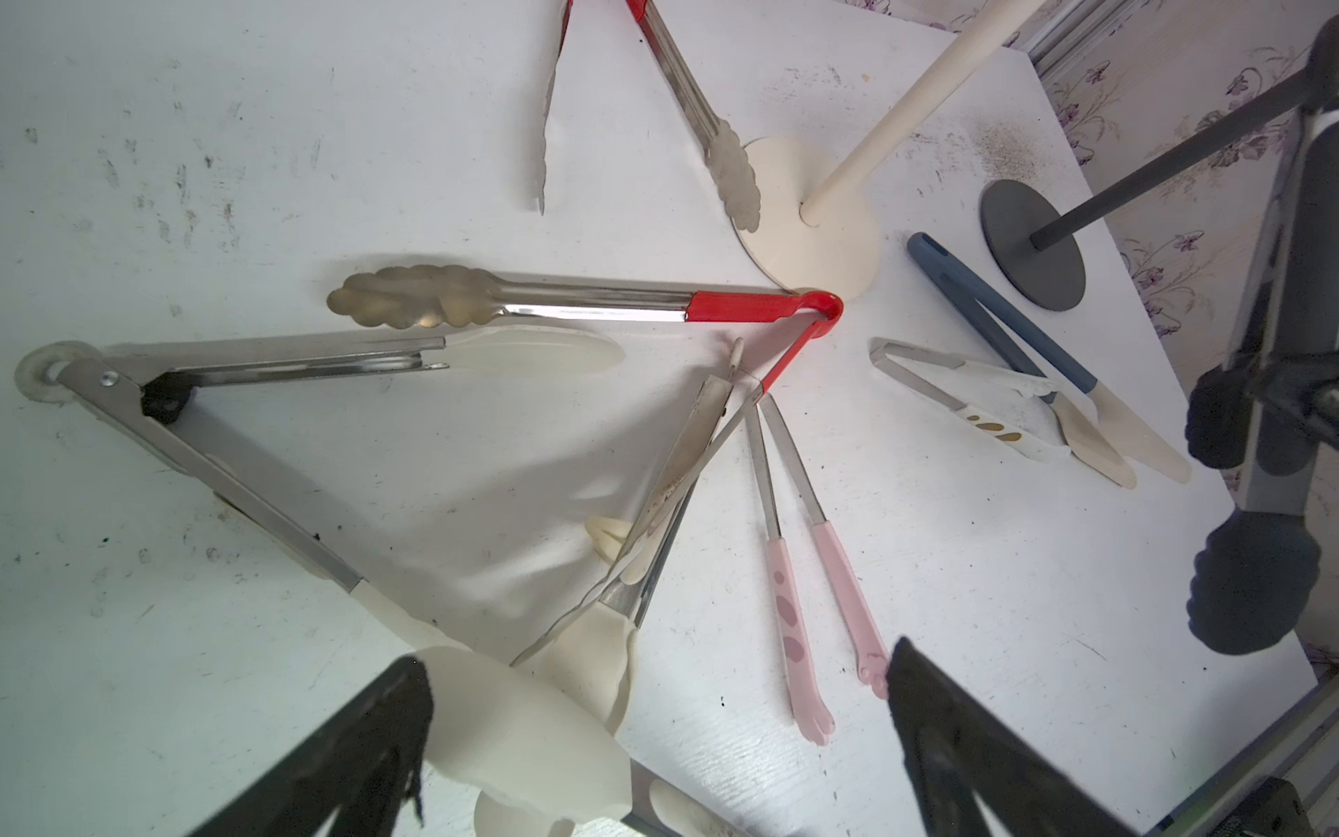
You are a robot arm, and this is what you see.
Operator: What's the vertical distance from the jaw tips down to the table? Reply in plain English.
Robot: The drop is 15.4 cm.
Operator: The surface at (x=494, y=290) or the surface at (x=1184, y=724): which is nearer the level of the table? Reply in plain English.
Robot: It's the surface at (x=1184, y=724).
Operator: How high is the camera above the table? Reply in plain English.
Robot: It's 25.4 cm up.
